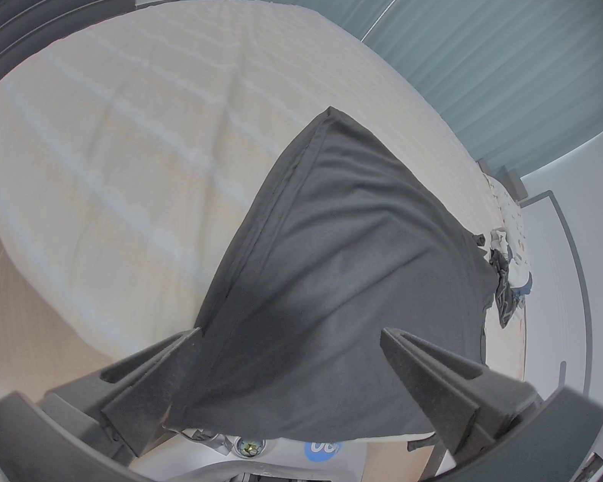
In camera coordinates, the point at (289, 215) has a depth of 18.7 cm.
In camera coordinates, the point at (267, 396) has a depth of 13.0 cm.
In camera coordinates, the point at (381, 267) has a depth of 22.5 cm.
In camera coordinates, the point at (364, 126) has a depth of 30.3 cm.
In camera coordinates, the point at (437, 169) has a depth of 47.0 cm.
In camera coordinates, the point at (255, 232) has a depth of 16.5 cm.
